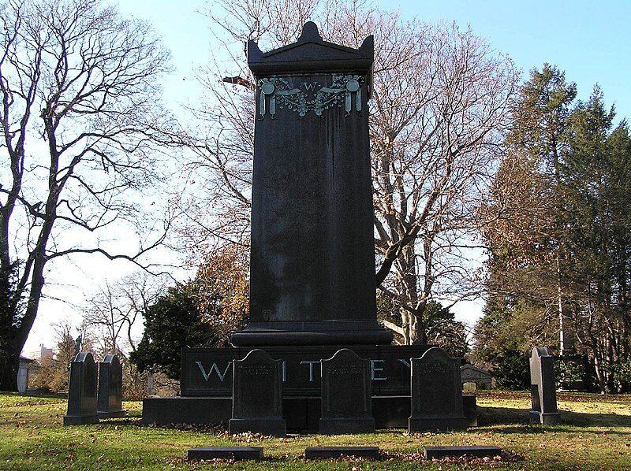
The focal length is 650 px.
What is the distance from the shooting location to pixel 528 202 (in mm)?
23969

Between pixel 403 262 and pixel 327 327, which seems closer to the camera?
pixel 327 327

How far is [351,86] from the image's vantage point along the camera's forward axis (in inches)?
528

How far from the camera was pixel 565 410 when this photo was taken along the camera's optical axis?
48.5ft

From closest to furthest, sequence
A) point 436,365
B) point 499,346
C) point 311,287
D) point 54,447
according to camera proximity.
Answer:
point 54,447, point 436,365, point 311,287, point 499,346

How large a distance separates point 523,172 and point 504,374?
16569 millimetres

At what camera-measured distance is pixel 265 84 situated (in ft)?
44.5

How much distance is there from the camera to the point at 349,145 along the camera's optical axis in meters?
13.1

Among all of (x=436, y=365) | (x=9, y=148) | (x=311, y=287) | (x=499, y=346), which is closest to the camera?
(x=436, y=365)

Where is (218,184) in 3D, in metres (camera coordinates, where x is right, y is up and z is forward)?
(-3.68, 1.92, 24.41)

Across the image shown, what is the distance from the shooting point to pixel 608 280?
35.0m

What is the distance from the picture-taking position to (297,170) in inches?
516

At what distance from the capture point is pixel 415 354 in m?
11.7

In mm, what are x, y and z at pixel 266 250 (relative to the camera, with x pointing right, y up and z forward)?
(-972, -288, 12742)

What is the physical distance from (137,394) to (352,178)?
775 inches

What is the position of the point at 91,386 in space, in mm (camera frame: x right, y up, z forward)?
(-4275, -2877, 12312)

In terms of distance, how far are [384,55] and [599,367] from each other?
68.4ft

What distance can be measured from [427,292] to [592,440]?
45.2 ft

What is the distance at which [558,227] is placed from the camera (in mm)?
30594

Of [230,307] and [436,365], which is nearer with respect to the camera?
[436,365]

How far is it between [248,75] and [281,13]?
8.57ft

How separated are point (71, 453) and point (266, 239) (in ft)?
18.5
